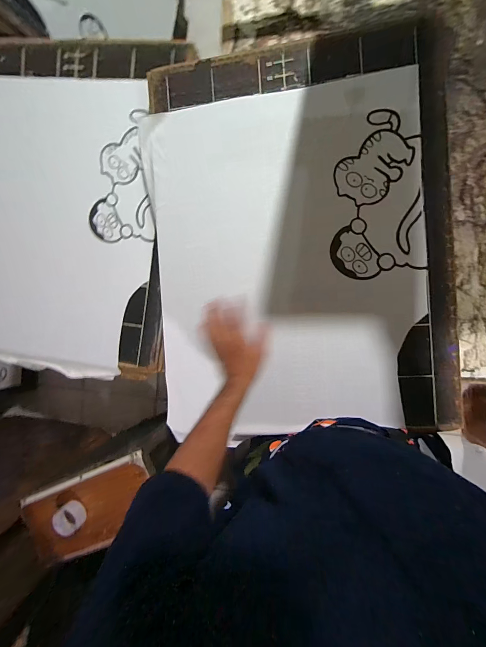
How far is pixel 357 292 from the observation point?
0.62m

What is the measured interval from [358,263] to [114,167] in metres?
0.63

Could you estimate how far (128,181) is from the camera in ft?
2.51

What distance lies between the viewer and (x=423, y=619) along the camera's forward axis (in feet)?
1.17

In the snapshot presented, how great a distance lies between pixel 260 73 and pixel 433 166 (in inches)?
15.62

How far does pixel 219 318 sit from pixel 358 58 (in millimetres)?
586

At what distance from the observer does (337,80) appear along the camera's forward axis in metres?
0.59

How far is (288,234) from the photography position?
2.069 feet

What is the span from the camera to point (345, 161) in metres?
0.61

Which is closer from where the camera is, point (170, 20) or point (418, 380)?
point (418, 380)

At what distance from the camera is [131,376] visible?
77.1cm

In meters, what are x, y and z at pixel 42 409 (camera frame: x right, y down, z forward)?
(-1.115, 0.476, 1.694)

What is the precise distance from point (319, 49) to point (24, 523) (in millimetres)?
1536

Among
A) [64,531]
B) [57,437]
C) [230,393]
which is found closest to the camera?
[230,393]

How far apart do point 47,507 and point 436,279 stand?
129.4 cm

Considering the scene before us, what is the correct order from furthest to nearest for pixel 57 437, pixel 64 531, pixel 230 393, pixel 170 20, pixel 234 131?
pixel 57 437, pixel 170 20, pixel 64 531, pixel 234 131, pixel 230 393

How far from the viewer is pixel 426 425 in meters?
0.59

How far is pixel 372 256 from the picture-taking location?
60.4cm

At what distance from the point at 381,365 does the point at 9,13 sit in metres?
1.32

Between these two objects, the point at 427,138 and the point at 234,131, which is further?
the point at 234,131

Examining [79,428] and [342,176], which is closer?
[342,176]

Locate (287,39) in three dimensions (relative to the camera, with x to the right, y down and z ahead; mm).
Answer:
(92, -581, 623)

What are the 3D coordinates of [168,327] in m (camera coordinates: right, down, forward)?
(-0.165, 0.009, 0.678)
